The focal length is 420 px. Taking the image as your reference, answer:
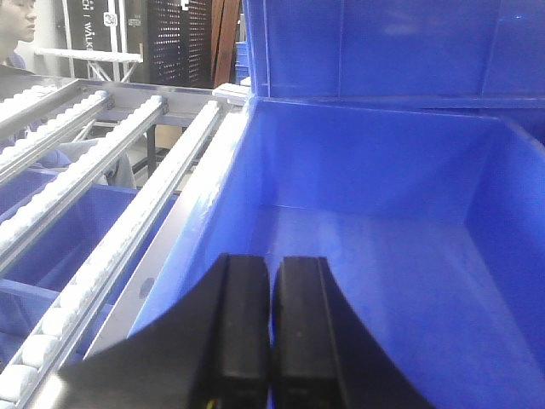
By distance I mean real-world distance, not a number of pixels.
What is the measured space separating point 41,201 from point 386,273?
0.51 meters

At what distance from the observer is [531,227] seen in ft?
1.49

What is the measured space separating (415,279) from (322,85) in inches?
11.17

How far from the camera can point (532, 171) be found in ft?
1.53

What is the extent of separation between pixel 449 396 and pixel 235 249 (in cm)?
24.4

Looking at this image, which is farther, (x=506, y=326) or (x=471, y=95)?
(x=471, y=95)

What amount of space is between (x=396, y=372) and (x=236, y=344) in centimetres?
2.9

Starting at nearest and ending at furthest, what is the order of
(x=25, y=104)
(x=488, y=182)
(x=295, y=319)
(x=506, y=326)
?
(x=295, y=319) → (x=506, y=326) → (x=488, y=182) → (x=25, y=104)

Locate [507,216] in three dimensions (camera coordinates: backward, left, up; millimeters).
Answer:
(-509, -295, -38)

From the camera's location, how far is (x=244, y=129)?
489 mm

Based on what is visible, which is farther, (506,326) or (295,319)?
(506,326)

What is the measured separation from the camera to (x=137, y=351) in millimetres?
72

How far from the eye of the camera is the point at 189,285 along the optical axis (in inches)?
10.51

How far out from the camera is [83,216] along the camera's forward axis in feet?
3.43

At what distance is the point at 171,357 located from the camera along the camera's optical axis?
7.0cm

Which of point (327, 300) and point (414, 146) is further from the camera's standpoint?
point (414, 146)

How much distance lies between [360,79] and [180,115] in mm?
636

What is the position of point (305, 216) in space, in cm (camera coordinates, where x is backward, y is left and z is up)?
(-62.8, -6.5, -4.9)

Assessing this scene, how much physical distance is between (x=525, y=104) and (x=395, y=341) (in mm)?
363

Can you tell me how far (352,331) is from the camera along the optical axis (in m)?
0.08

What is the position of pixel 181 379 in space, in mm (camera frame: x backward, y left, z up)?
(-64, 12, -29)

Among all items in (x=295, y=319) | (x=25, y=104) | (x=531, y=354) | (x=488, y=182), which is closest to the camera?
(x=295, y=319)

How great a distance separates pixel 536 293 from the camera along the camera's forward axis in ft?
1.42
